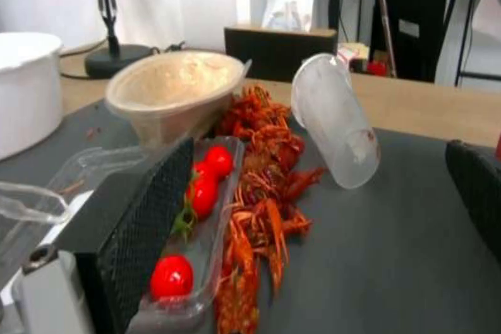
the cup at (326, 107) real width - 3 inches.
